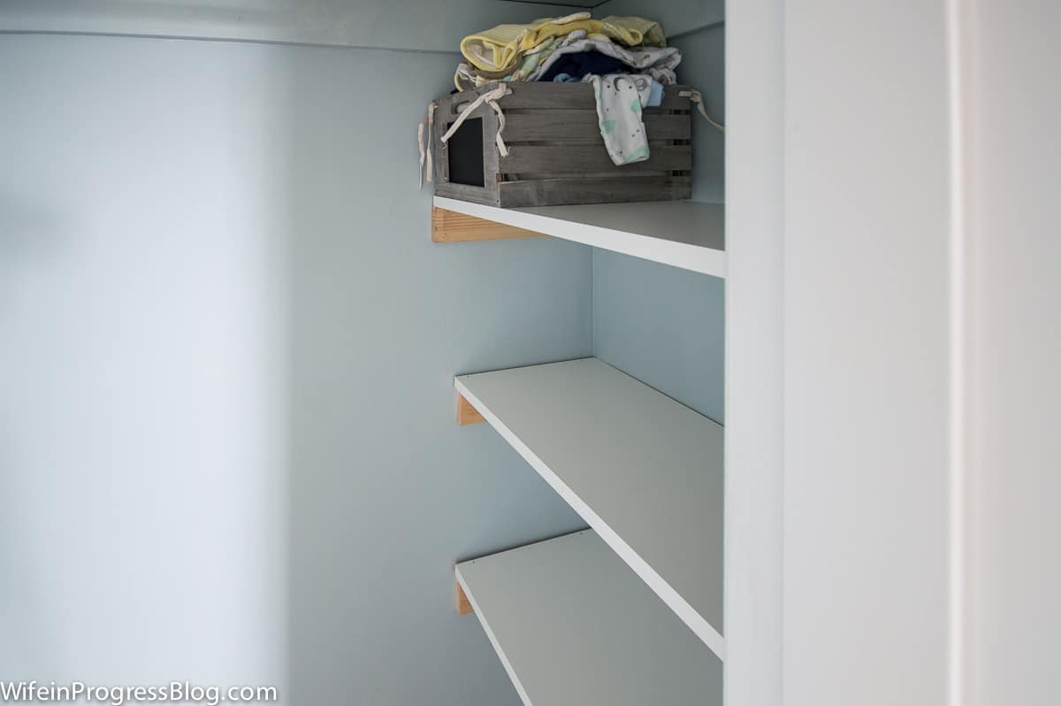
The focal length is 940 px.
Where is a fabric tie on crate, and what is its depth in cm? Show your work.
Position in the image: (428, 149)
Opposite edges: (421, 188), (429, 103)
Apparent size = √((429 − 421)² + (188 − 103)²) = 85 px
Real size ≈ 13.4 cm
Depth = focal length × real size ÷ apparent size = 940 × 13.4 ÷ 85 = 148.2 cm
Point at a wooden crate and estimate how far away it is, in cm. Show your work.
Position in the image: (557, 149)
Opposite edges: (431, 143), (690, 154)
Apparent size = √((690 − 431)² + (154 − 143)²) = 259 px
Real size ≈ 34.2 cm
Depth = focal length × real size ÷ apparent size = 940 × 34.2 ÷ 259 = 124.1 cm
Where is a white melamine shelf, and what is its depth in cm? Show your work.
Position in the image: (624, 472)
Opposite edges: (524, 368), (723, 657)
Apparent size = √((723 − 524)² + (657 − 368)²) = 351 px
Real size ≈ 46.4 cm
Depth = focal length × real size ÷ apparent size = 940 × 46.4 ÷ 351 = 124.3 cm
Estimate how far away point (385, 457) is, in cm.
159.1
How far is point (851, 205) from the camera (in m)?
0.62
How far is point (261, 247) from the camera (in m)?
1.46
